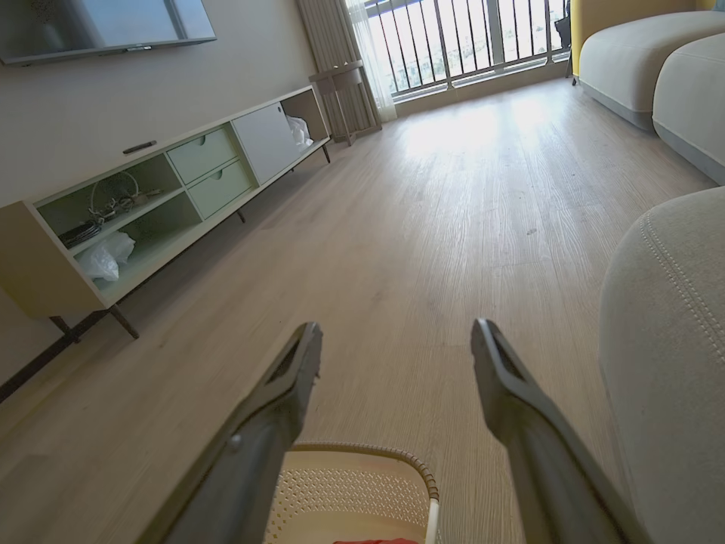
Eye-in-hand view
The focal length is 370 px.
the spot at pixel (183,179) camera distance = 1.436 m
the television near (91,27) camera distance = 1.441 m
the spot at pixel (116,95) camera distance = 1.578 m
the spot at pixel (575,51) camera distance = 2.113 m
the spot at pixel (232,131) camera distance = 1.669 m
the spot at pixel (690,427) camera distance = 0.246 m
